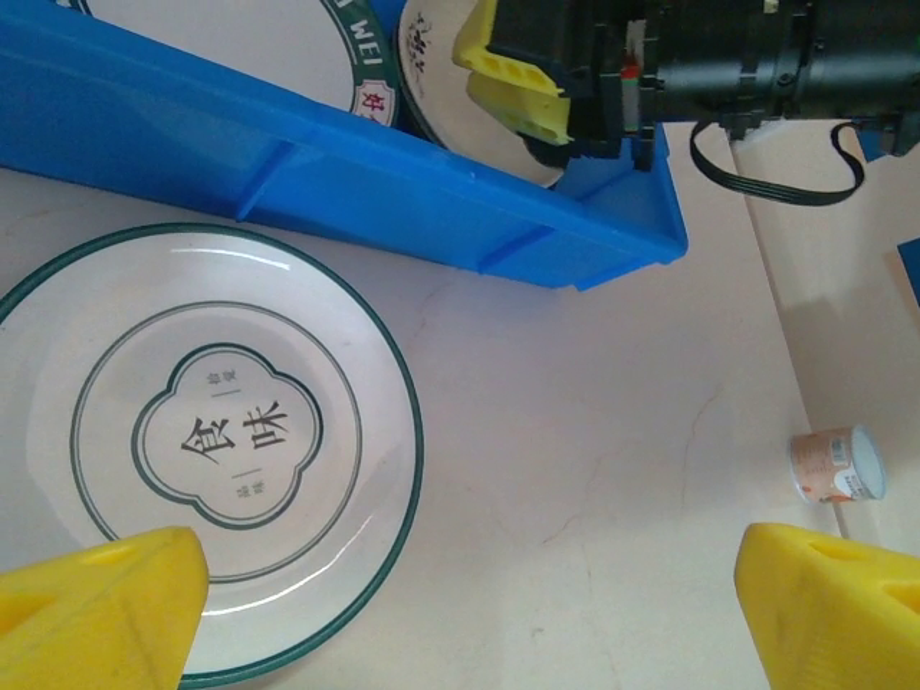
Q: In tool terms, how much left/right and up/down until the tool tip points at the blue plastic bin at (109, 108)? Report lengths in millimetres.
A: left 116, up 62
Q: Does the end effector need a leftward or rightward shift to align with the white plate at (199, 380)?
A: left
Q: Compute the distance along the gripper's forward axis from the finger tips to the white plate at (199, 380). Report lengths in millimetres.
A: 134
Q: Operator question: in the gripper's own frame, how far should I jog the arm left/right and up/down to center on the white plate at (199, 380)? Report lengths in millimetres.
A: left 111, down 43
